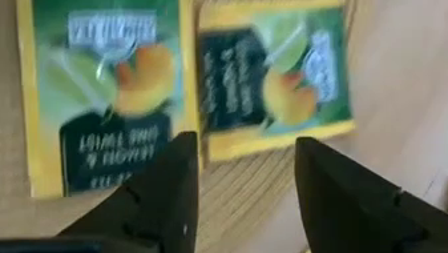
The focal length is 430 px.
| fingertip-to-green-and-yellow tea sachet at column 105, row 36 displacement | left 51 mm / up 15 mm / forward 61 mm |
